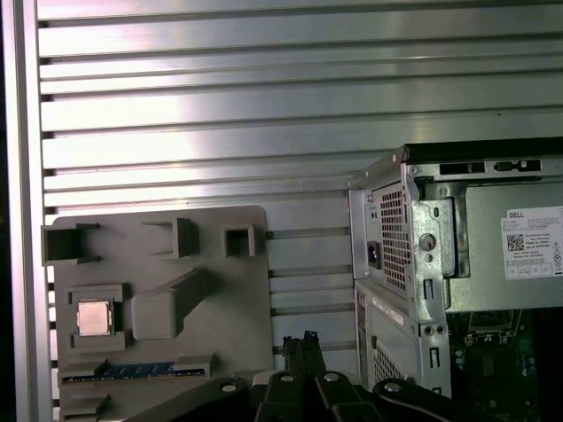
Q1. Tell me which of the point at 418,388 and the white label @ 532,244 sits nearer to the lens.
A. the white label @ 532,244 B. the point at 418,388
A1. B.

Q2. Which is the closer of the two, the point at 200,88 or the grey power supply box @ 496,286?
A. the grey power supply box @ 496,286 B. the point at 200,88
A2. A.

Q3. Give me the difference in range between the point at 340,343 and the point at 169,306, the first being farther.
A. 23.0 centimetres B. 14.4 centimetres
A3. B.

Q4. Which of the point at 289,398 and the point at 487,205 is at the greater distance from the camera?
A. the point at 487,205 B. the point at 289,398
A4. A.

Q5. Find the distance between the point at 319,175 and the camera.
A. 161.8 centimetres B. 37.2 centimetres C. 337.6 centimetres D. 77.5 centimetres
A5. B.

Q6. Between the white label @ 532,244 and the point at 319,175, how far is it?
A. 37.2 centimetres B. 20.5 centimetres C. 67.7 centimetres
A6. B.

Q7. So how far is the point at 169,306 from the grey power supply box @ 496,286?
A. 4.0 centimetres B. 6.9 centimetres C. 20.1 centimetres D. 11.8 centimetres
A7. C.

